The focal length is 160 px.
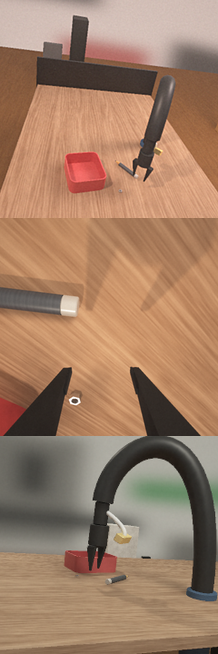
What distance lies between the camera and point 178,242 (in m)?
0.129

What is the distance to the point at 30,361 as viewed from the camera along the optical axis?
0.170m

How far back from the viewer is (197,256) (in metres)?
0.134

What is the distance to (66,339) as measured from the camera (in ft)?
0.527

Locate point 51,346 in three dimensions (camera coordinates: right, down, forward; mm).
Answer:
(-62, 21, 163)

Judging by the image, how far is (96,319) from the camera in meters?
0.153

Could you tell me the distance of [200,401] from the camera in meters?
0.206

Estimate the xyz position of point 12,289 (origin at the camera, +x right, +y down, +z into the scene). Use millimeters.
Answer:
(-81, -31, 126)

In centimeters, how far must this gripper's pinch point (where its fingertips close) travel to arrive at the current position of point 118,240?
10.4

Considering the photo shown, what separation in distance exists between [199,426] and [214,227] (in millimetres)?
245

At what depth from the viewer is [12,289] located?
0.127 meters

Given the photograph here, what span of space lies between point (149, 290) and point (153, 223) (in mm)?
52

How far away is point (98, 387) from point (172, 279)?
0.142m

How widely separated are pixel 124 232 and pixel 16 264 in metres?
0.094

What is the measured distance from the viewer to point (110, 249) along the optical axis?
0.128m

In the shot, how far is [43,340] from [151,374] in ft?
0.419

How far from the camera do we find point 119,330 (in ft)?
0.520

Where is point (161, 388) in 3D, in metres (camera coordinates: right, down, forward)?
(0.064, 0.075, 0.194)

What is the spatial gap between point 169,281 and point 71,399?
0.169m
